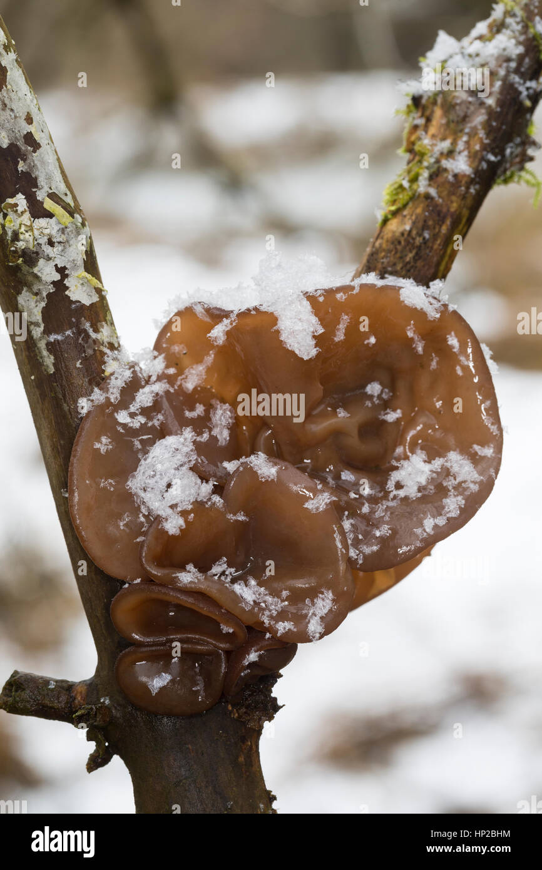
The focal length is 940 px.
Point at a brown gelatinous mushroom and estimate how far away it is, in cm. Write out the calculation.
Position in the image: (278, 477)
Endpoints: (111, 613), (466, 323)
Apparent size = sqrt((466 - 111)^2 + (613 - 323)^2) = 458 px
Actual size: about 8.8 cm
Distance from the camera = focal length * actual size / apparent size = 940 * 8.8 / 458 = 18.1 cm
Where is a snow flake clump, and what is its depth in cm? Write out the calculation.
Position in the image: (169, 480)
Endpoints: (163, 527), (183, 429)
Apparent size = sqrt((183 - 163)^2 + (527 - 429)^2) = 100 px
Actual size: about 1.9 cm
Distance from the camera = focal length * actual size / apparent size = 940 * 1.9 / 100 = 17.9 cm
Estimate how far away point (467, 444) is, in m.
0.18
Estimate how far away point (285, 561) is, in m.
0.18
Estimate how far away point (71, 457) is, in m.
0.17
